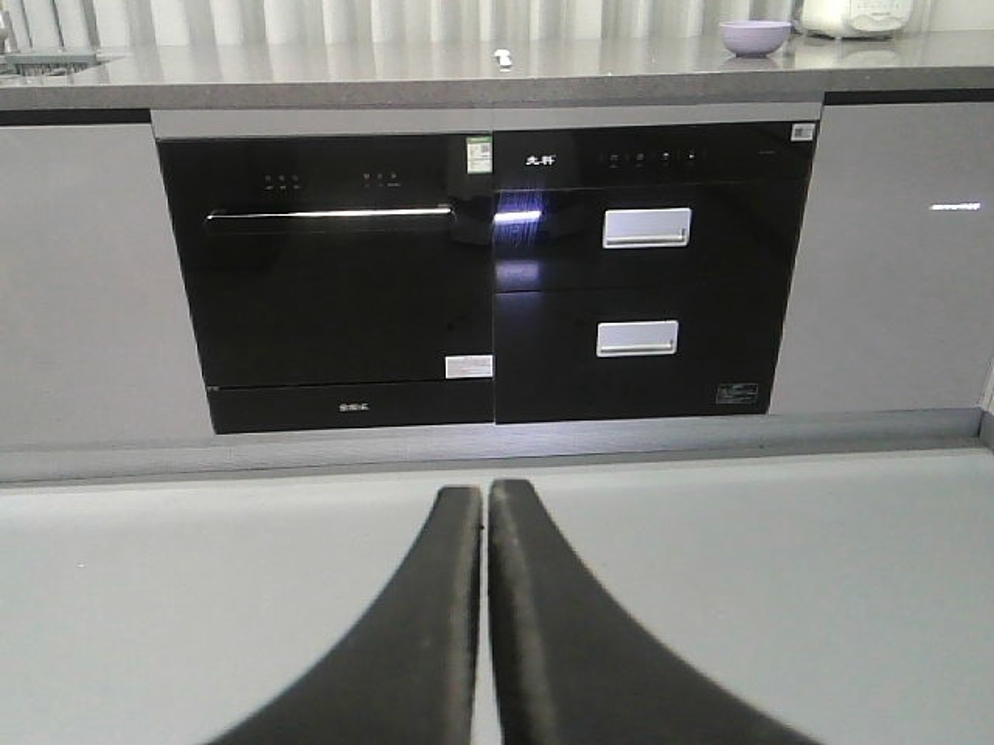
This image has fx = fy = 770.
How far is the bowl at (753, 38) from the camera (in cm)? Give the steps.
Real span ≈ 11.6 cm
Edge pixels: (721, 38), (786, 38)
Apparent span = 786 - 721 = 65 px
Depth = focal length · real span / apparent span = 770 · 11.6 / 65 = 137.4 cm
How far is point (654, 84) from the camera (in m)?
1.319
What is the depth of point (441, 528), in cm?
10.1
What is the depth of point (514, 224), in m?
1.434
